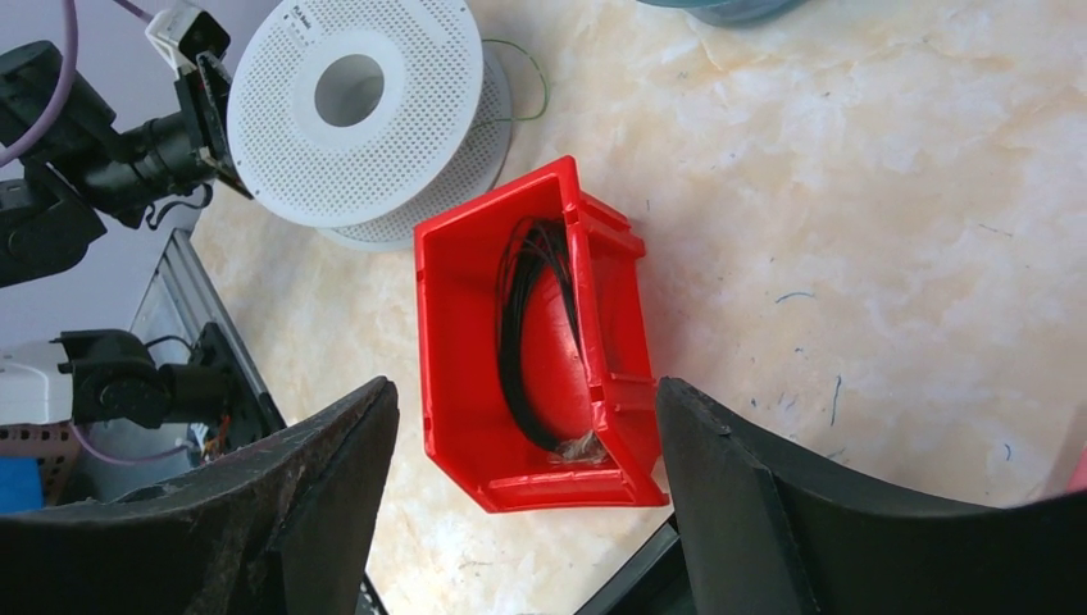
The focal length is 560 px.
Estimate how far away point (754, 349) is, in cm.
29.2
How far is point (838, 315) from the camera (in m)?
0.27
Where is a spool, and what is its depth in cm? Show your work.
Location: (351, 108)
Endpoints: (228, 124), (509, 124)
Apparent size = 509 - 228 = 281 px
Physical size ~ 20.7 cm
Depth = focal length * physical size / apparent size = 560 * 20.7 / 281 = 41.3 cm
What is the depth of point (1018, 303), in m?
0.23
